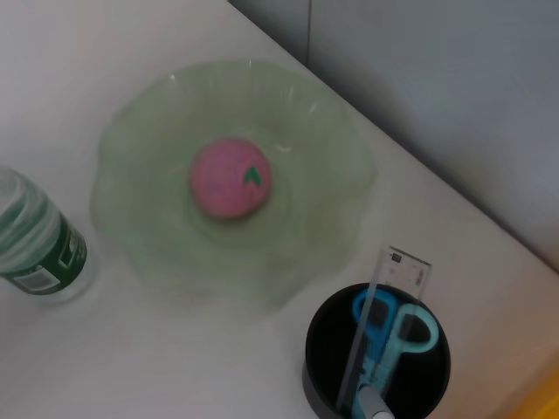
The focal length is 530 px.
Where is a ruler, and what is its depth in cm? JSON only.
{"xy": [378, 322], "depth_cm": 31.8}
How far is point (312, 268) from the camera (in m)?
0.43
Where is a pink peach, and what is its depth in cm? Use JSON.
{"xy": [231, 176], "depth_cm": 40.8}
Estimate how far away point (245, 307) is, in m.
0.42
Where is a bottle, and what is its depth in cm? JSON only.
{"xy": [34, 234], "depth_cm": 33.6}
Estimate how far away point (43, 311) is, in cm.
41.9
